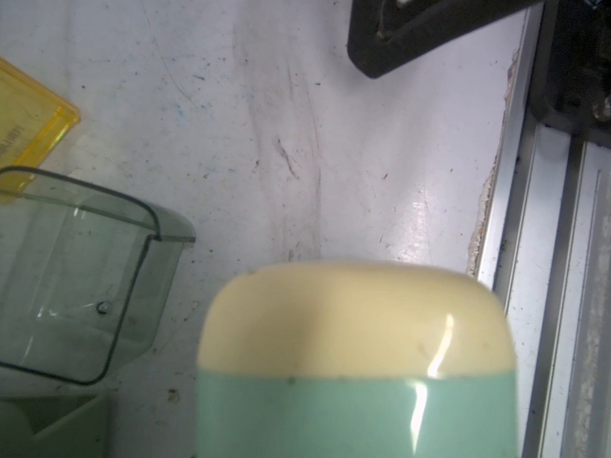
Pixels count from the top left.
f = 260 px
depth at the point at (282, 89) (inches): 4.9
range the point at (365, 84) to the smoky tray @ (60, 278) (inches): 6.0
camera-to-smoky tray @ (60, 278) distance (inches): 4.6
